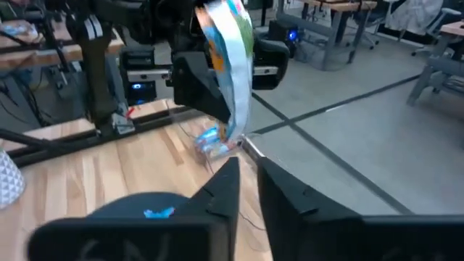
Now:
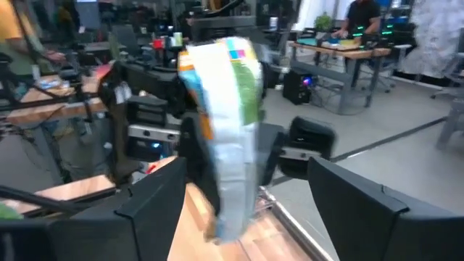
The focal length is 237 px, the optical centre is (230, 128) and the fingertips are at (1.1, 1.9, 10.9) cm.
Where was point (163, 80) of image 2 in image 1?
[130, 8]
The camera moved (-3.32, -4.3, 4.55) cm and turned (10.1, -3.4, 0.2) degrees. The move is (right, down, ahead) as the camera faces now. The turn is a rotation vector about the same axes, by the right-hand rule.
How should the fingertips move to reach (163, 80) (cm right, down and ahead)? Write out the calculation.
Same point in image 1: (130, 8)
Lens distortion: small
Without the rotation = (130, 8) rotated by (-10.1, 3.4, -0.2) degrees = (152, 59)
Disparity in y = 59 - 80 = -21 px
Pixels from centre = 59 - 128 = -69 px
Depth = (focal length * move down - pixels from centre * move ahead) / disparity = (237 * (-4.3) - (-69) * 4.55) / (-21) = (-1019.1 - (-313.95)) / (-21) = -705.15 / (-21) = 33.6 cm
Right of the camera = (x - centre x) * depth / focal length = (163 - 230) * 33.6 / 237 = -9.5 cm
Down from the camera = (y - centre y) * depth / focal length = (80 - 128) * 33.6 / 237 = -6.8 cm
Offset = (right, down, depth) - fingertips = (-9.5, -6.8, 33.6) - (1.1, 1.9, 10.9) = (-10.6, -8.7, 22.7) cm
Between the fingers? no
